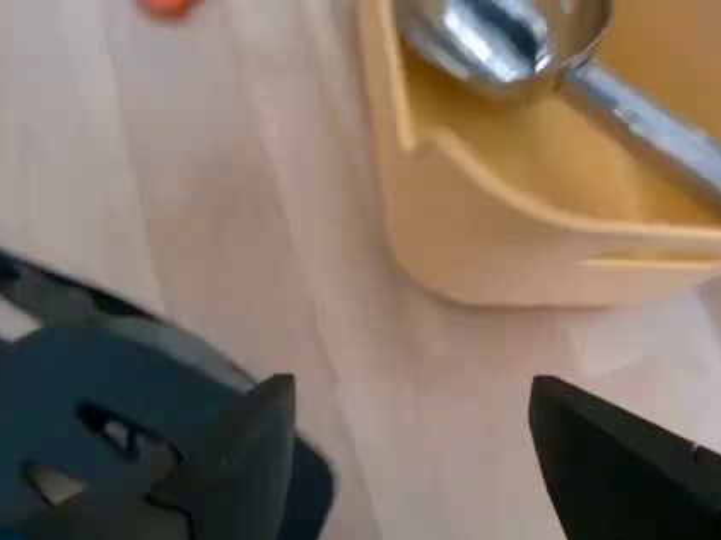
Fingers up or down in cam image for the steel scoop at pixel (x=508, y=35)	up
TCP approach offset of the steel scoop at pixel (x=508, y=35)	14 cm
the steel scoop at pixel (x=508, y=35) horizontal side vs hand	right
